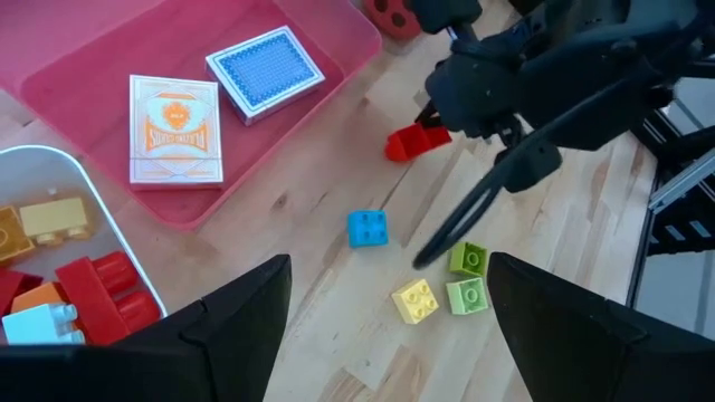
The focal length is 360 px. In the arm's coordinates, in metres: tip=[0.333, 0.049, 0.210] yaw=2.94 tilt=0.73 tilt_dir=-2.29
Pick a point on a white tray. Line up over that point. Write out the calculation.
White tray: at (67, 257)
Spot straight below the gripper: (267, 292)
Offset right in the image ~ -0.141 m
Offset up in the image ~ 0.022 m
Image right, in the arm's axes = (cos(yaw), sin(yaw)) = (cos(2.94), sin(2.94)) = (-0.980, 0.200)
Image up, in the arm's axes = (-sin(yaw), cos(yaw)) = (-0.200, -0.980)
Move = offset right * image right + offset up * image up = -0.141 * (-0.980, 0.200) + 0.022 * (-0.200, -0.980) = (0.134, -0.050) m
Goal = tip + move = (0.333, 0.049) + (0.134, -0.050) = (0.467, -0.001) m
Distance to move = sqrt(0.134**2 + (-0.050)**2) = 0.143 m
Lined up already (within 0.02 m)? 0.143 >= 0.02, so no
